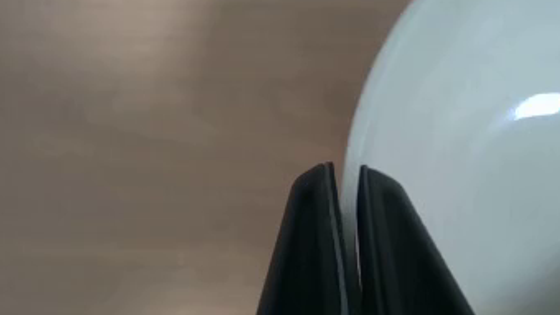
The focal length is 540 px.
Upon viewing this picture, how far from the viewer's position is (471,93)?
0.504 ft

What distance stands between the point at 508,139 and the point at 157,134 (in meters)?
0.111

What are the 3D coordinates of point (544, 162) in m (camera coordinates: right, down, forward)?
(0.084, 0.002, 0.167)

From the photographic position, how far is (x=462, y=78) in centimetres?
14.8

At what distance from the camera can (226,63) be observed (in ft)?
0.599

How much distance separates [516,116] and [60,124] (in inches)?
5.67

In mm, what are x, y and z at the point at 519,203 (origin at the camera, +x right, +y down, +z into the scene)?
(76, 15, 167)

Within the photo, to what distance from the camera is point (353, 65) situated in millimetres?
182

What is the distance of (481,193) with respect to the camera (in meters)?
0.166

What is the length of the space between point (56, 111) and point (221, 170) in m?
0.057

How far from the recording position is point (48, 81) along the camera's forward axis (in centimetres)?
18.2

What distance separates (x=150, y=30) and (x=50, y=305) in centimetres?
9.4

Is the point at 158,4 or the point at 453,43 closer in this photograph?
the point at 453,43

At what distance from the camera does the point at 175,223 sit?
173 mm

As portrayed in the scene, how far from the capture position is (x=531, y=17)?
138mm

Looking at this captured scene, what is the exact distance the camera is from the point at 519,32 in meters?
0.142

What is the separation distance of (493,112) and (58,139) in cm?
13.6

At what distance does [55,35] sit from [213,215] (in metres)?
0.079

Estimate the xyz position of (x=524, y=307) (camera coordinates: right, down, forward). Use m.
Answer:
(0.080, 0.049, 0.167)

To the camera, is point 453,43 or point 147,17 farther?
point 147,17
